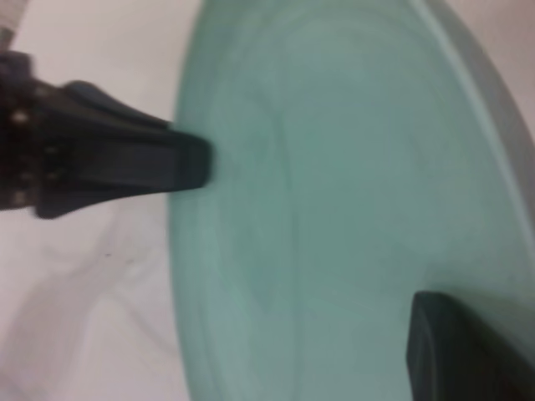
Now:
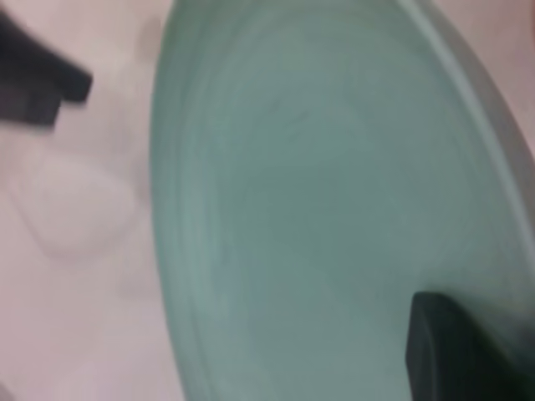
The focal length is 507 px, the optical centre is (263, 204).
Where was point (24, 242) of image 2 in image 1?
[123, 310]
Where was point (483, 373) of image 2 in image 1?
on the gripper
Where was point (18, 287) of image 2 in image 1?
[123, 353]
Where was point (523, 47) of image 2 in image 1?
out of view
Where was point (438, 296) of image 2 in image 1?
on the gripper
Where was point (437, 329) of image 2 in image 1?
on the gripper
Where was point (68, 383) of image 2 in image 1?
out of view
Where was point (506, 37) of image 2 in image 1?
out of view
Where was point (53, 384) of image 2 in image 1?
out of view
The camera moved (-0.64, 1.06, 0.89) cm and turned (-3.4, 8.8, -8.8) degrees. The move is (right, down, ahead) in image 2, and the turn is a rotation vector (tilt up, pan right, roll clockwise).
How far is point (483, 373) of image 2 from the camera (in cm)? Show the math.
In image 1: it moves with the camera, so can't triangulate
Depth by eye ≈ 9.0 cm
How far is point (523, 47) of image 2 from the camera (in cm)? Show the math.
In image 1: out of view, so can't triangulate
Depth by eye ≈ 28.3 cm
